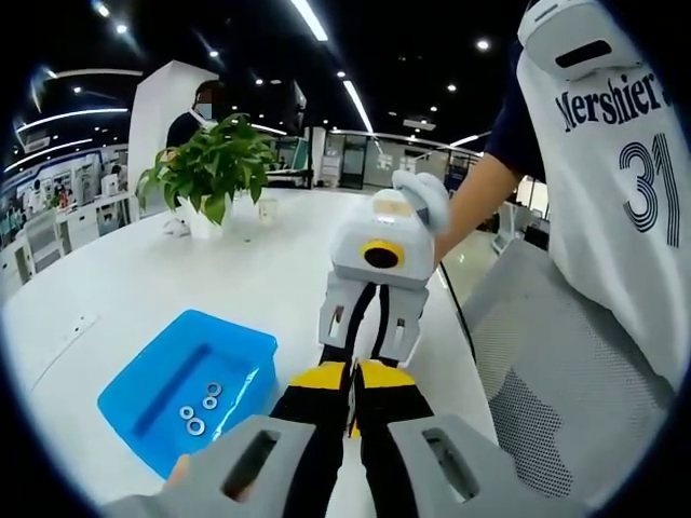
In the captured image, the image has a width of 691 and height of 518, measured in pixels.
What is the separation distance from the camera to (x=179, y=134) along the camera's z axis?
0.909m

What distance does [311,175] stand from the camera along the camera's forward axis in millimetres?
1782

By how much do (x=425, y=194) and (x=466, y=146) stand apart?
21.102 feet

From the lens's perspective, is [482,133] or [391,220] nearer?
[391,220]

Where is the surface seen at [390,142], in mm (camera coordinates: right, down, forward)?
(1065, -2945, 5105)

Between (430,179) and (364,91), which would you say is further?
(364,91)

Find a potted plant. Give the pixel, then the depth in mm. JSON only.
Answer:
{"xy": [211, 166], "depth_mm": 397}

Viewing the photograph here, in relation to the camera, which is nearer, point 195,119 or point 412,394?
point 412,394

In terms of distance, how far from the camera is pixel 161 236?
0.557m

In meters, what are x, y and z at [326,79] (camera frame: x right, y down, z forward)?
(-0.378, -3.220, 3.090)

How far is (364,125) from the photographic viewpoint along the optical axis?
4.972m

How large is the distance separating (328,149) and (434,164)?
2.727 metres

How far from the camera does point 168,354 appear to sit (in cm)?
17.1

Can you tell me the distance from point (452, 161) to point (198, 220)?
19.773 feet

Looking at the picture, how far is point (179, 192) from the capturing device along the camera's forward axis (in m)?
0.402

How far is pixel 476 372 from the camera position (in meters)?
0.229

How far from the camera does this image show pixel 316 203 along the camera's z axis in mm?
1192

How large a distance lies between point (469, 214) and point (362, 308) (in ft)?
0.672
